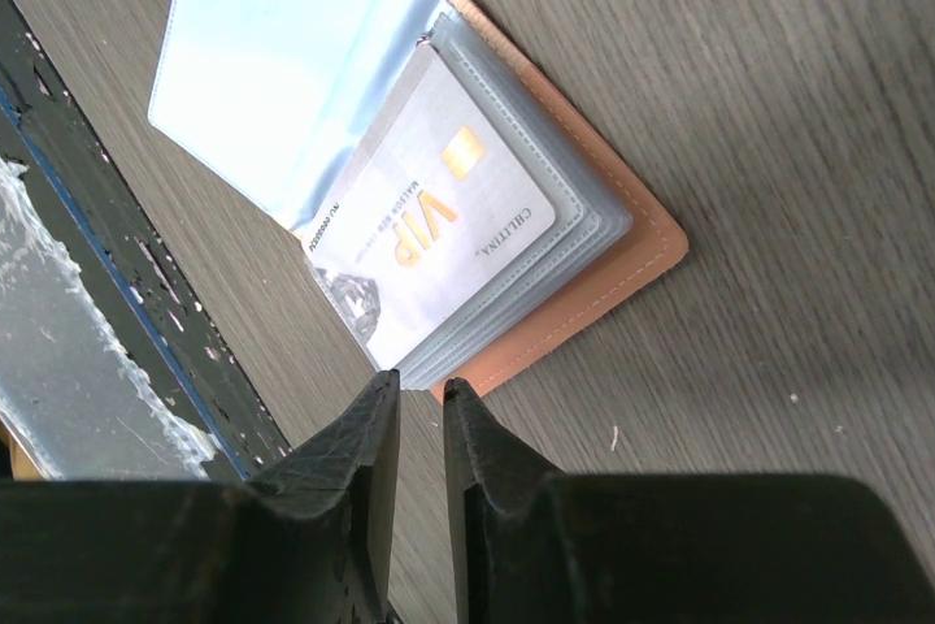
**Question:** How wide is the silver-white VIP credit card near (435, 211) from the gripper's point of view?
**Answer:** ~5.3 cm

**Question:** How far off is the silver-white VIP credit card near (435, 211) from whoever took this picture?
**Answer:** ~14.6 cm

